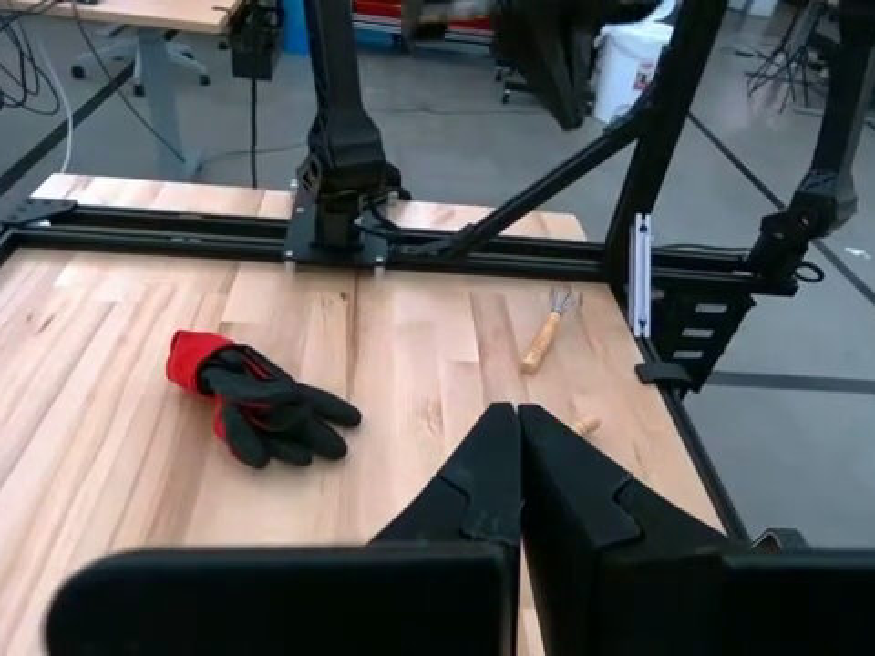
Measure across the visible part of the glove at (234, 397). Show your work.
True span ≈ 17.9 cm
Edges: (168, 360), (341, 458)
Span in pixels = √((341 - 168)² + (458 - 360)²) = 199 px
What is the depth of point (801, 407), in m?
1.970
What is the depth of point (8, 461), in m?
0.465
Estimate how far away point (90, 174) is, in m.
2.494
